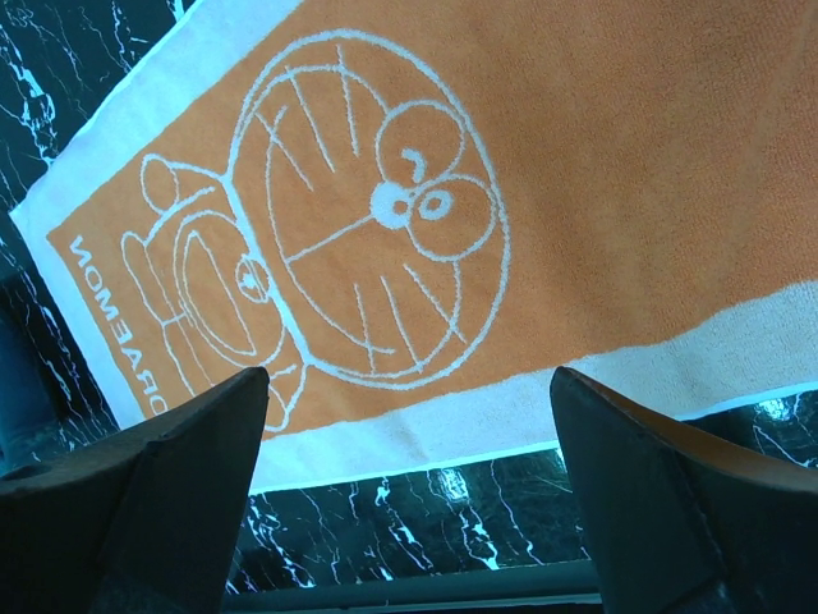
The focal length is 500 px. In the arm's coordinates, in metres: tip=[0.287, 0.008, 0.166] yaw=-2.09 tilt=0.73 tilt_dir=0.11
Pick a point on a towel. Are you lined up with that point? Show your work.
Towel: at (410, 207)
Where the gripper would land, going straight down: (538, 275)
Error right in the image ≈ -0.079 m
Error up in the image ≈ 0.034 m
Image right, in the arm's axes = (cos(yaw), sin(yaw)) = (cos(-2.09), sin(-2.09)) = (-0.496, -0.868)
Image up, in the arm's axes = (-sin(yaw), cos(yaw)) = (0.868, -0.496)
Move = error right × image right + error up × image up = -0.079 × (-0.496, -0.868) + 0.034 × (0.868, -0.496) = (0.069, 0.052) m
Target = tip + move = (0.287, 0.008) + (0.069, 0.052) = (0.356, 0.060) m
Distance to move = √(0.069² + 0.052²) = 0.086 m
Lined up (within 0.02 m)? 0.086 ≥ 0.02, so no
